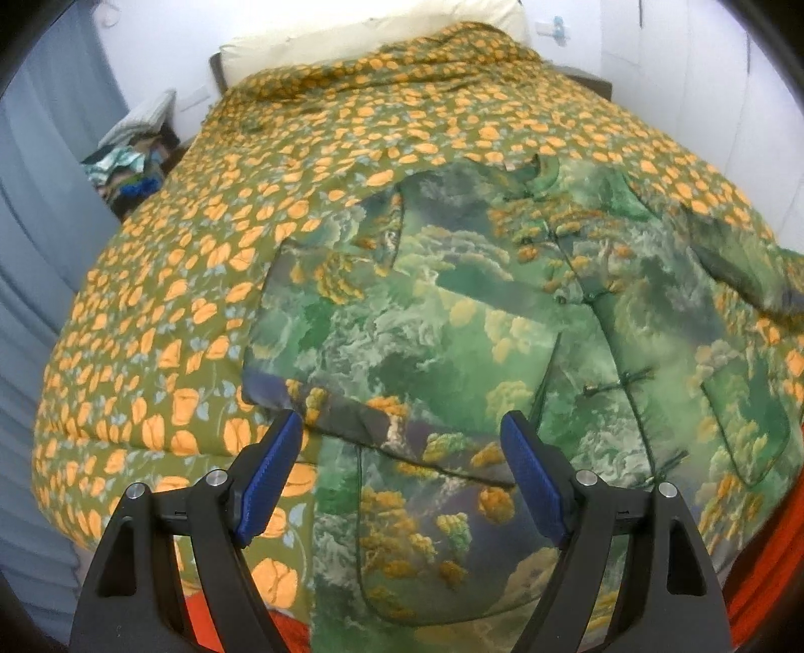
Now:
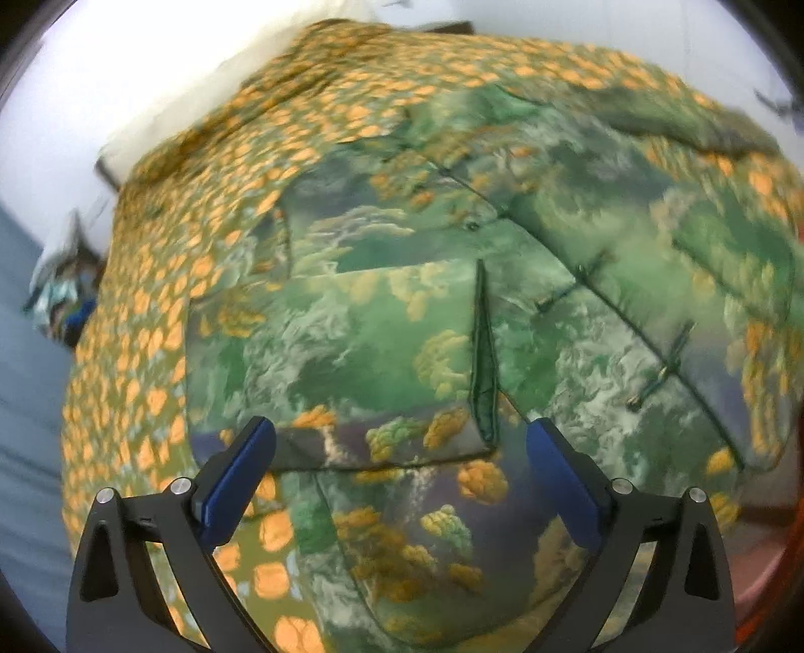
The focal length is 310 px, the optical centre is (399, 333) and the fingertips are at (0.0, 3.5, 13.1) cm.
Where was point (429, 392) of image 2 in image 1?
[492, 425]
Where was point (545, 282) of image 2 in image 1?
[597, 373]
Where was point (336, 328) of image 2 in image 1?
[428, 336]
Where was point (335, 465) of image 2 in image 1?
[388, 449]
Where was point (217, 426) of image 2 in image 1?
[284, 372]
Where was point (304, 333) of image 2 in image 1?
[398, 327]
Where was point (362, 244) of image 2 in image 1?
[464, 268]
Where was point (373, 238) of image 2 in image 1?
[476, 268]
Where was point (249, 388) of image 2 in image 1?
[328, 352]
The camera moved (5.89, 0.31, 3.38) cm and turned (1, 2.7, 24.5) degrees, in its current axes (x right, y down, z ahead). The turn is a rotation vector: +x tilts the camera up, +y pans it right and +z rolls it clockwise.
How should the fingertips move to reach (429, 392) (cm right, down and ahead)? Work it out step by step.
In image 1: (492, 425)
Lens distortion: too large to triangulate
Depth by eye ≈ 18.4 cm
Right of the camera = (x - centre x) * depth / focal length = (429 - 399) * 18.4 / 310 = 1.8 cm
Down from the camera = (y - centre y) * depth / focal length = (392 - 333) * 18.4 / 310 = 3.5 cm
Offset = (right, down, depth) - fingertips = (1.8, 3.5, 18.4) - (0.0, 3.5, 13.1) = (1.8, 0.0, 5.3) cm
Between the fingers? no
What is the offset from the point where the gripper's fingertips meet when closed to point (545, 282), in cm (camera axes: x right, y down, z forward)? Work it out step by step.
In image 1: (597, 373)
Lens distortion: too large to triangulate
Depth by eye ≈ 21.1 cm
Right of the camera ≈ 10.9 cm
Down from the camera ≈ -3.8 cm
Offset = (right, down, depth) - fingertips = (10.9, -3.8, 21.1) - (0.0, 3.5, 13.1) = (10.9, -7.3, 8.0) cm
Between the fingers? no
